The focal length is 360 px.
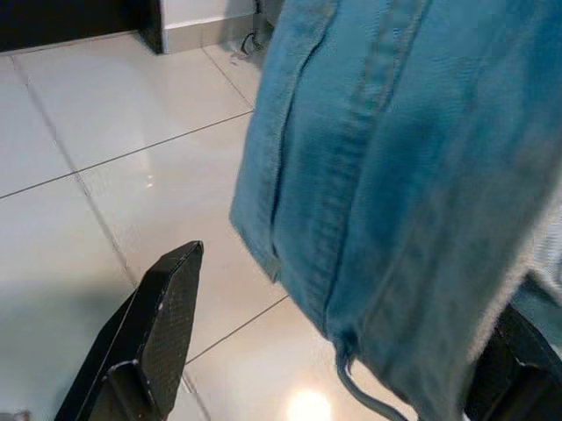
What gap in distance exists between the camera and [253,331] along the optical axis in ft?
2.599

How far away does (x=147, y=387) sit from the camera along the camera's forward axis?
0.071m

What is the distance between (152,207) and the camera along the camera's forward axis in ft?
2.948

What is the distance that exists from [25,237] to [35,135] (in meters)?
0.292

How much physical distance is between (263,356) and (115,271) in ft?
1.265

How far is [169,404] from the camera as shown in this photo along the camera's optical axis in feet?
0.271

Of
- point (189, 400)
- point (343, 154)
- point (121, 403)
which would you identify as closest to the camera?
point (121, 403)

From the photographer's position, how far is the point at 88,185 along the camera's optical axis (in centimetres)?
89.4

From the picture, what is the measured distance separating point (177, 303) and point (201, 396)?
2.414 feet

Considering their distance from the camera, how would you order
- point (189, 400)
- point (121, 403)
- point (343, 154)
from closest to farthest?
1. point (121, 403)
2. point (343, 154)
3. point (189, 400)

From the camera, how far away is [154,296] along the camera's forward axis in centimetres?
8.0

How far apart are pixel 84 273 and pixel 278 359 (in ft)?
1.549

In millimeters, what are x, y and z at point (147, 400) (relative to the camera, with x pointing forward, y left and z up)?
(73, 28, -42)

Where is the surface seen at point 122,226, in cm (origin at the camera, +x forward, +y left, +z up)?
(85.9, 38.5, -6.3)

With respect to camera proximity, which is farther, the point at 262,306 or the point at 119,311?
the point at 262,306

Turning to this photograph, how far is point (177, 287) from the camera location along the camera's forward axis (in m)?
0.088

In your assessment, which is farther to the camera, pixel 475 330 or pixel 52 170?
pixel 52 170

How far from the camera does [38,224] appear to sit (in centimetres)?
81.8

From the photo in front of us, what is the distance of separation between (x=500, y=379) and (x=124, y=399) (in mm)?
75

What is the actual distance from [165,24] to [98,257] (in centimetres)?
75.6

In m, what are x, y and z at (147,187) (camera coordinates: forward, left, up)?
(0.925, 0.348, 0.036)

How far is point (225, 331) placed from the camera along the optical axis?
0.780 m

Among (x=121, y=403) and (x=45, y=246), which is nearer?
(x=121, y=403)
